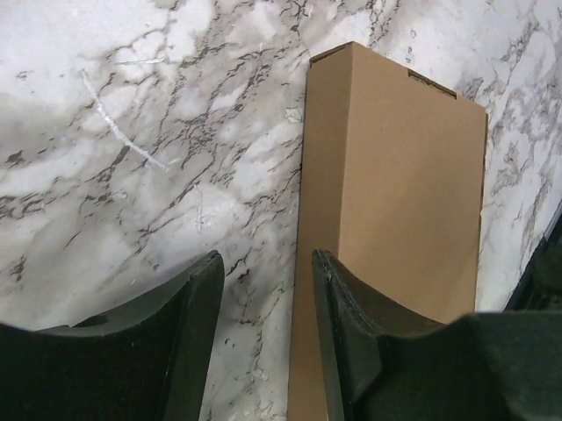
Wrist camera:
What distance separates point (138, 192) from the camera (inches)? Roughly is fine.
5
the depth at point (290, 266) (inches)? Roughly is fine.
7
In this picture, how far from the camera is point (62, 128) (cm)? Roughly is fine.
12
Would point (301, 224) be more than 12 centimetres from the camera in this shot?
yes
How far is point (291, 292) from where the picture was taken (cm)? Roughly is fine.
18
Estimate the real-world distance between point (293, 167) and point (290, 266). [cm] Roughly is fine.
5
